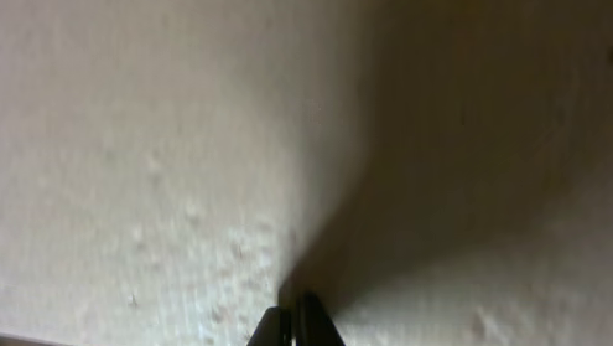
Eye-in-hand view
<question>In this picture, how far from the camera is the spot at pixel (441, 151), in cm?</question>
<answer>The depth is 8.2 centimetres.</answer>
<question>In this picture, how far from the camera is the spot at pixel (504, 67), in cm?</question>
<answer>The depth is 7.5 centimetres.</answer>
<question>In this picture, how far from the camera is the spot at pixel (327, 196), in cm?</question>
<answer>The depth is 8.9 centimetres.</answer>
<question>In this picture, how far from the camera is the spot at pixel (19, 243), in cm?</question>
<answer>The depth is 11.2 centimetres.</answer>
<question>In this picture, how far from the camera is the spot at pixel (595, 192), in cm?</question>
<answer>The depth is 7.9 centimetres.</answer>
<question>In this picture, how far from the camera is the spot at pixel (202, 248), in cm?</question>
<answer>The depth is 10.0 centimetres.</answer>
